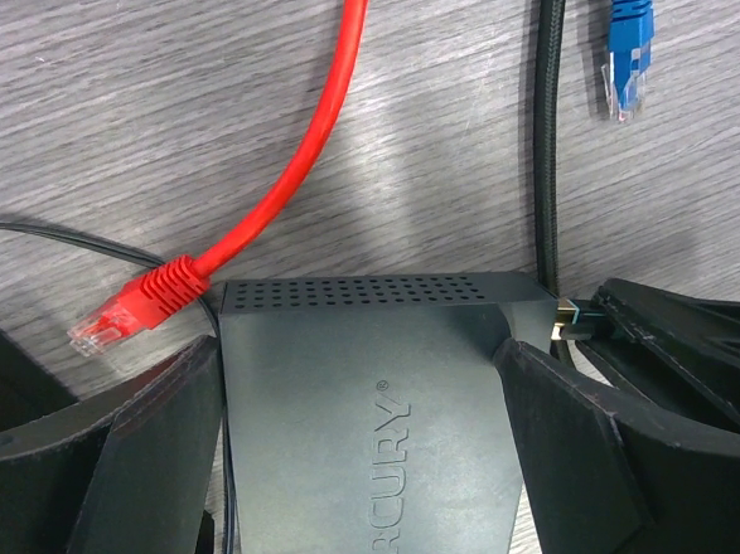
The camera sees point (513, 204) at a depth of 0.16 m.
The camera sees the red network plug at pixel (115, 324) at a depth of 0.14 m.
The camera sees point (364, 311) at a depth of 0.14 m.
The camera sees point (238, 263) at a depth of 0.15 m.
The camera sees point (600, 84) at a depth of 0.15 m.
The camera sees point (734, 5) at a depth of 0.15 m.
